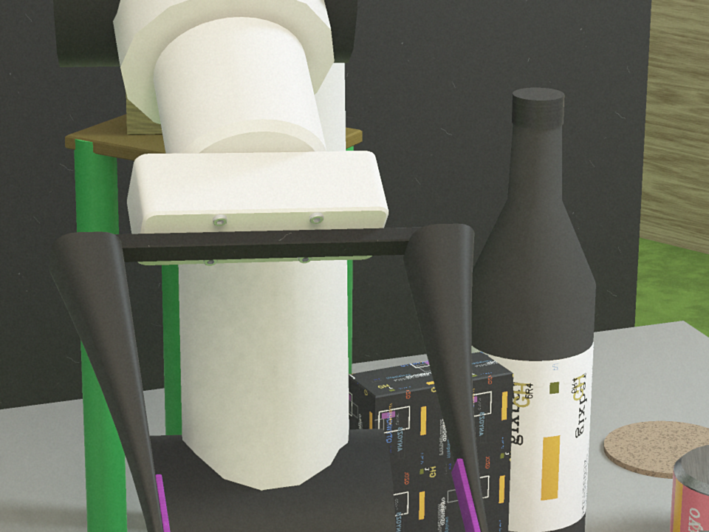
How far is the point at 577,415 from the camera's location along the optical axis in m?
1.310

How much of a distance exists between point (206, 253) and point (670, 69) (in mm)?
4029

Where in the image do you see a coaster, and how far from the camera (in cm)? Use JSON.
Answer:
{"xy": [653, 445], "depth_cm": 153.7}

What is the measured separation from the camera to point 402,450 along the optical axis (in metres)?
1.197

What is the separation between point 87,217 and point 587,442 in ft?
1.083

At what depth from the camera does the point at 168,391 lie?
54.50 inches

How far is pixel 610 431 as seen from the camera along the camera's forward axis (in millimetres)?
1571

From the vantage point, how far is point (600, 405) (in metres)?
1.618

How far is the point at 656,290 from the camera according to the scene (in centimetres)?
452.1

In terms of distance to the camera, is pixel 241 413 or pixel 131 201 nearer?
pixel 131 201

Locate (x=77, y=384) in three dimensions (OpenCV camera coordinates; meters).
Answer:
(-0.217, 0.093, 1.731)

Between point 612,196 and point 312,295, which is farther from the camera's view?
point 612,196

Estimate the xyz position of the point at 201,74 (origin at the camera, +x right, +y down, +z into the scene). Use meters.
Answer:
(-0.054, -0.067, 0.775)

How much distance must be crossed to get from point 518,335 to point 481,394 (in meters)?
0.084

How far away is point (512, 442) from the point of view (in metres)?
1.305

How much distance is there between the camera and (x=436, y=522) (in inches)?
48.08

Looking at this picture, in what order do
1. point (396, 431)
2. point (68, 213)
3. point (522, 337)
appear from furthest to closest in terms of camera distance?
1. point (68, 213)
2. point (522, 337)
3. point (396, 431)

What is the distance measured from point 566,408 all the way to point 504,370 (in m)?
0.100
